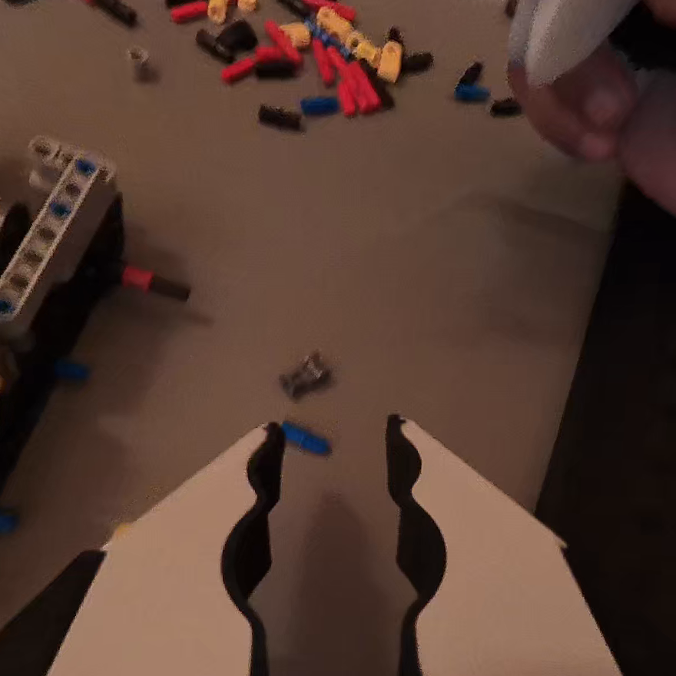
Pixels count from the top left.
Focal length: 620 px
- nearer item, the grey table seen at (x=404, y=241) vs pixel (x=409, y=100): grey table seen at (x=404, y=241)
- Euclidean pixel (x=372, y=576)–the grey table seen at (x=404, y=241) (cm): 13.0
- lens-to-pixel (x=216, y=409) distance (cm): 19.2
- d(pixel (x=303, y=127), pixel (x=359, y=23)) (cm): 7.3
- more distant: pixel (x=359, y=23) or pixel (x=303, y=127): pixel (x=359, y=23)
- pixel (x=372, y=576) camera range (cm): 17.0
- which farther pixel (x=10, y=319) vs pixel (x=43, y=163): pixel (x=43, y=163)
